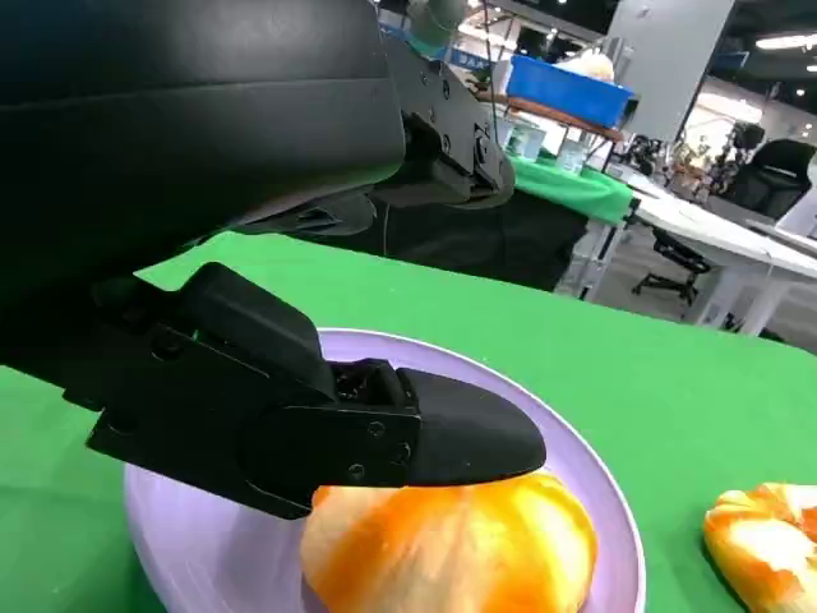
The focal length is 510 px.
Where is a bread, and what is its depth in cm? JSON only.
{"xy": [447, 548], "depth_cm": 14.1}
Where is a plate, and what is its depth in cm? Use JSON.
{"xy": [610, 493], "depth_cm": 22.0}
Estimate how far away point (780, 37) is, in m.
4.560
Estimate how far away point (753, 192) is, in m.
3.232
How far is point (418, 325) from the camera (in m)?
0.379
